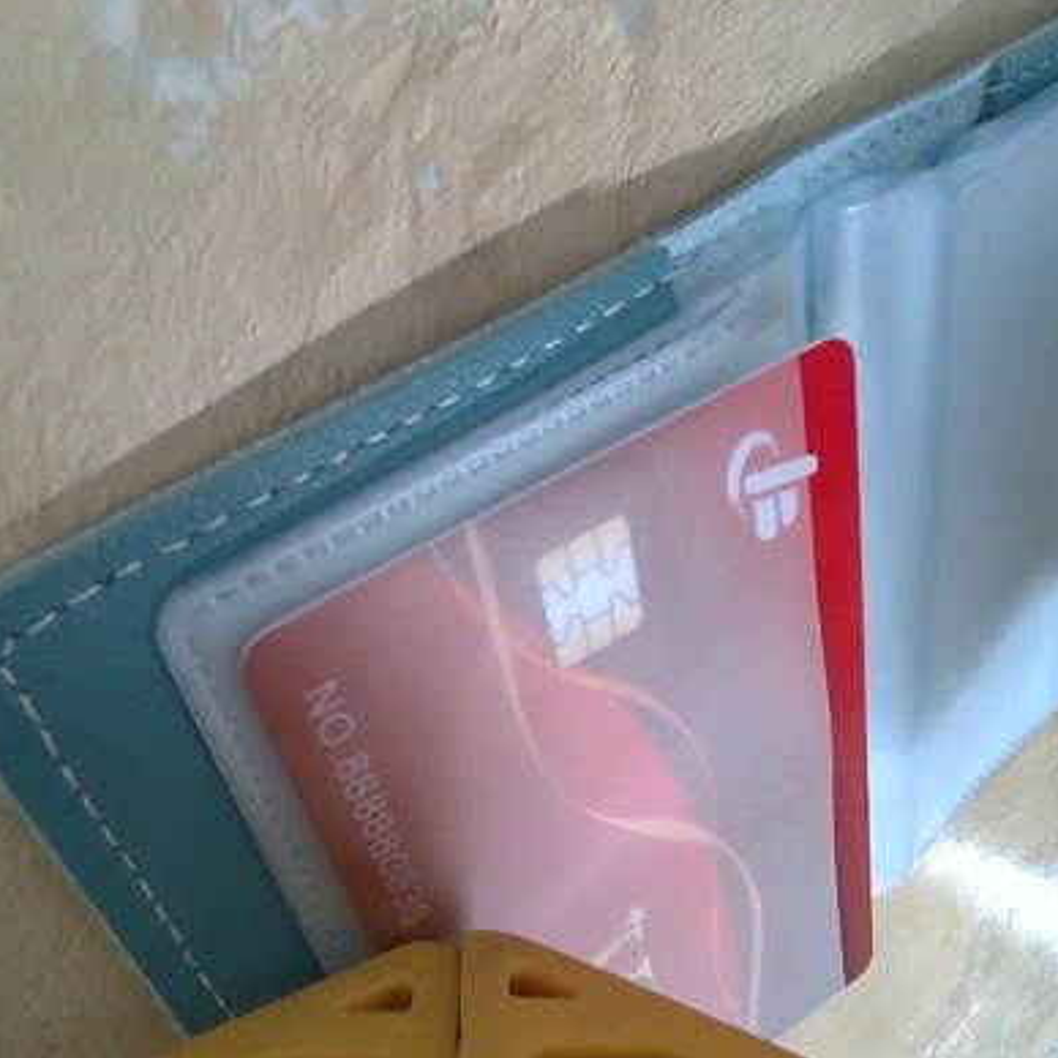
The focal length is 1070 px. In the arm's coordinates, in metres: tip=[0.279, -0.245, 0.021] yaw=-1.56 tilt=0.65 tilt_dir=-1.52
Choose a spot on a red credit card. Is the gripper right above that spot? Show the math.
Red credit card: at (573, 732)
Spot straight below the gripper: (403, 934)
Error right in the picture ~ 0.011 m
Error up in the picture ~ 0.022 m
Picture right, in the arm's axes = (cos(yaw), sin(yaw)) = (cos(-1.56), sin(-1.56)) = (0.011, -1.000)
Picture up, in the arm's axes = (-sin(yaw), cos(yaw)) = (1.000, 0.011)
Move = error right * picture right + error up * picture up = 0.011 * (0.011, -1.000) + 0.022 * (1.000, 0.011) = (0.022, -0.011) m
New position = tip + move = (0.279, -0.245) + (0.022, -0.011) = (0.301, -0.256) m
Distance to move = sqrt(0.022**2 + (-0.011)**2) = 0.025 m
Lined up (within 0.02 m)? 0.025 >= 0.02, so no
